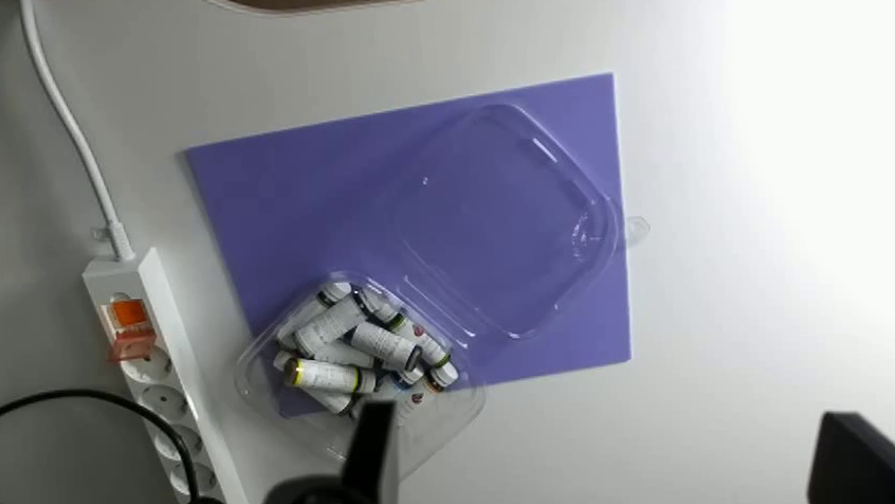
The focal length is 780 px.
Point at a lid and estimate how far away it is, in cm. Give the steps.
Pixel: (496, 211)
Endpoints: (422, 152), (570, 300)
Span in the image = sqrt((570 - 422)^2 + (300 - 152)^2) = 209 px
True span ≈ 18.2 cm
Depth = focal length * true span / span in the image = 780 * 18.2 / 209 = 67.9 cm
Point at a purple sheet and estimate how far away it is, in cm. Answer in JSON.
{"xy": [294, 181], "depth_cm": 60.8}
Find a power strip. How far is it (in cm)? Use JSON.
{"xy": [162, 377], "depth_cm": 65.4}
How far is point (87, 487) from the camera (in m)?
0.754
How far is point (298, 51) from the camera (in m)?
0.560
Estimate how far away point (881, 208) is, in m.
0.661
